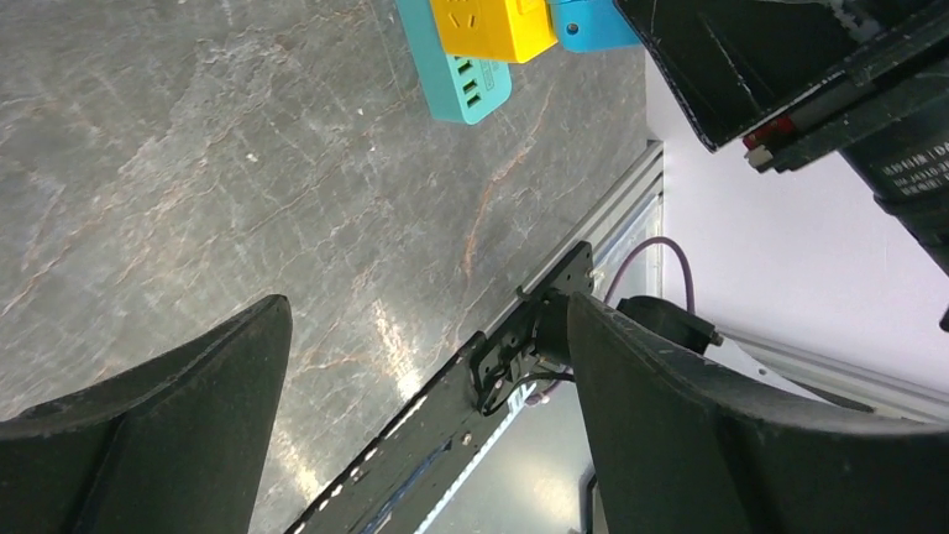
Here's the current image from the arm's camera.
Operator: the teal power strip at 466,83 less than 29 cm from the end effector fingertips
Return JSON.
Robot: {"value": true}
